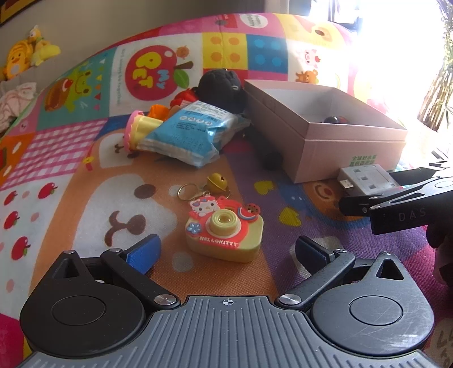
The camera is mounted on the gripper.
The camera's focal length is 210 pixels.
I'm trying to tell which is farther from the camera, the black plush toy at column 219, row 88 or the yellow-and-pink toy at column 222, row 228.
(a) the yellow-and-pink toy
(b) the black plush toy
b
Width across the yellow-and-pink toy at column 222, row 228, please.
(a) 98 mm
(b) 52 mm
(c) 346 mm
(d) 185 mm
b
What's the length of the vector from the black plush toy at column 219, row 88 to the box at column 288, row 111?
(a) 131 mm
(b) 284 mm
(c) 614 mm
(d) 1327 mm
a
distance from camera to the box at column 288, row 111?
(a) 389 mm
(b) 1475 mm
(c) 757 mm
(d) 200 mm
d
